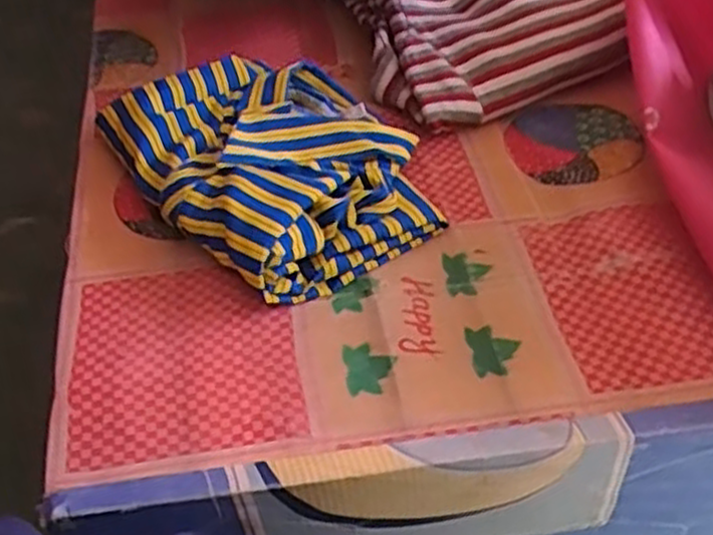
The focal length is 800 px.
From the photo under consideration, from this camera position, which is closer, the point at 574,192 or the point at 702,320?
the point at 702,320

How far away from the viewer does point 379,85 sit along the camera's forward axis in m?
0.687

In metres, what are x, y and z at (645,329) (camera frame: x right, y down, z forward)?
(0.188, 0.041, 0.529)

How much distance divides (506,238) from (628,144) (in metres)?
0.148

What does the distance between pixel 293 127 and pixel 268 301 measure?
148 millimetres

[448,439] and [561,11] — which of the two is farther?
[561,11]

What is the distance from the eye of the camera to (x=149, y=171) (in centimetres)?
58.7

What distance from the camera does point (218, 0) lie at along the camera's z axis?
2.679 feet

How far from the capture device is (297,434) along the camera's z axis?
0.472 meters

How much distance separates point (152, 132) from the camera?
0.613 metres

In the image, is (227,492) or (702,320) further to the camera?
(702,320)

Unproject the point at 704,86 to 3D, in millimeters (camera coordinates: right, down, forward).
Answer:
(282, -147, 663)

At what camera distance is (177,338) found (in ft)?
1.708

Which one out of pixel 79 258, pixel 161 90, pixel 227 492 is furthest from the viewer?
pixel 161 90

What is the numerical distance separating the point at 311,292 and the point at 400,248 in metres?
0.072

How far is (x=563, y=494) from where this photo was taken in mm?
499

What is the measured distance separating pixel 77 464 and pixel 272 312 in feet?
0.511

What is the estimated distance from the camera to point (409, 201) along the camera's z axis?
0.590 m

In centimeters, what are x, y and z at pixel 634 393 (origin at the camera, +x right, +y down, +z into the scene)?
(16.9, 7.7, 49.6)

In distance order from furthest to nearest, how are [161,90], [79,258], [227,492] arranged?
[161,90] → [79,258] → [227,492]

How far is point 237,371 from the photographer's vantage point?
0.503 metres

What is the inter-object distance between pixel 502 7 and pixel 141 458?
0.485 meters

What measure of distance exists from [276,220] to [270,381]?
107mm
